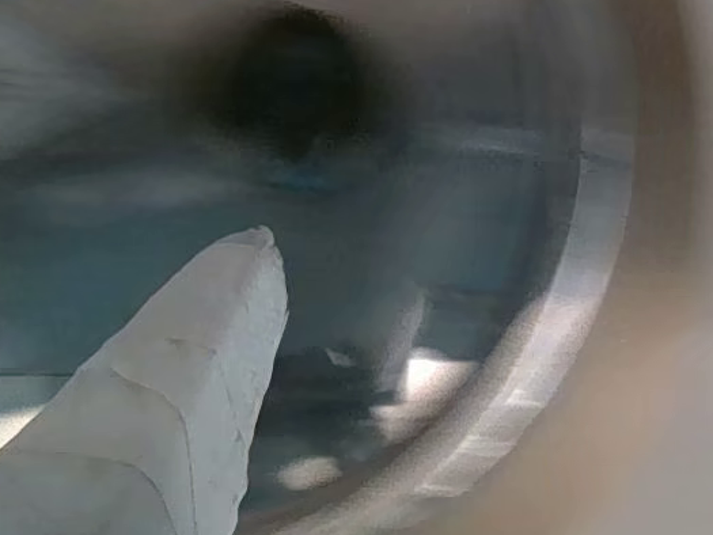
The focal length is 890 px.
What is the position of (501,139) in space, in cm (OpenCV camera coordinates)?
(4.2, -3.7, 25.3)

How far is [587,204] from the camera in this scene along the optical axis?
25.5cm

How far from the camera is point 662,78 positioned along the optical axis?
0.260 meters

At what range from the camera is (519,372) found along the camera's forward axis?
0.826 feet

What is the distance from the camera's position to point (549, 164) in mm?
254

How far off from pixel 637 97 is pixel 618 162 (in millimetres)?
21

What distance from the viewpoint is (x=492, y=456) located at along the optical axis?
247mm

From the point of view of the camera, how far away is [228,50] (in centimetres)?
24.2

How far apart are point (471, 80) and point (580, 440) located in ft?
0.361

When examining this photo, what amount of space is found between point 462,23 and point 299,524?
146mm

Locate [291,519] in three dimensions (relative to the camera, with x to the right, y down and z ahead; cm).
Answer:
(-1.7, 7.0, 25.0)

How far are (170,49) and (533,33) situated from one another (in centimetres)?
9.8

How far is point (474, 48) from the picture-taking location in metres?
0.250

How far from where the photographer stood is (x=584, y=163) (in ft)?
0.837
